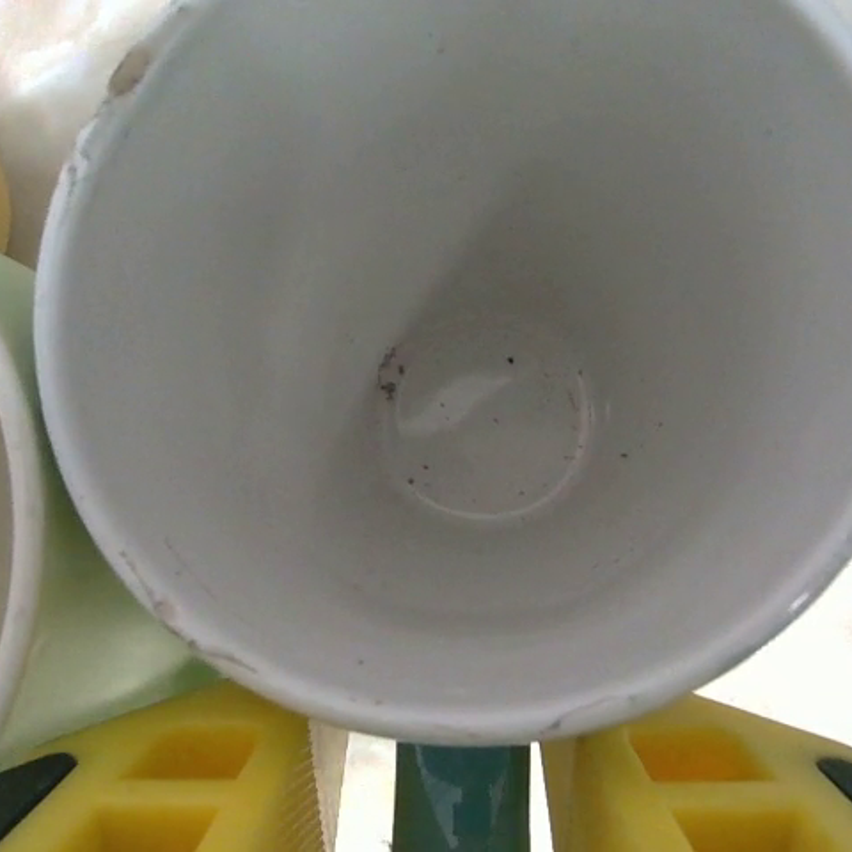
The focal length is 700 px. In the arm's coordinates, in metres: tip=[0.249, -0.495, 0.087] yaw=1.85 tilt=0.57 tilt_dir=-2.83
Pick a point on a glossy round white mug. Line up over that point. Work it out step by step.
Glossy round white mug: pixel (487, 338)
Spot straight below the gripper: (443, 686)
Offset right in the picture ≈ 0.008 m
Offset up in the picture ≈ 0.060 m
Picture right, in the arm's axes = (cos(yaw), sin(yaw)) = (cos(1.85), sin(1.85)) = (-0.276, 0.961)
Picture up, in the arm's axes = (-sin(yaw), cos(yaw)) = (-0.961, -0.276)
Move = offset right × picture right + offset up × picture up = 0.008 × (-0.276, 0.961) + 0.060 × (-0.961, -0.276) = (-0.060, -0.009) m
New position = tip + move = (0.249, -0.495) + (-0.060, -0.009) = (0.189, -0.504) m
Distance to move = √((-0.060)² + (-0.009)²) = 0.061 m
Lined up already (within 0.02 m)? 0.061 ≥ 0.02, so no
